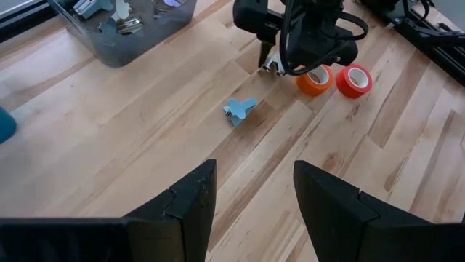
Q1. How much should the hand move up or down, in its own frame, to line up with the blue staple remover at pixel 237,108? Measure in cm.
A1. Down 3.2 centimetres

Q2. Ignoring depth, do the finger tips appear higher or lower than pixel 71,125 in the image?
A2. Lower

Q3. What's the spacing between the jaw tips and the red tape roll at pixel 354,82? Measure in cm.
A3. 42.2 centimetres

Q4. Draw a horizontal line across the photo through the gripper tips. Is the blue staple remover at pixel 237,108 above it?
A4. Yep

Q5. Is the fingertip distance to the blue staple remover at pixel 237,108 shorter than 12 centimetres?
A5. Nope

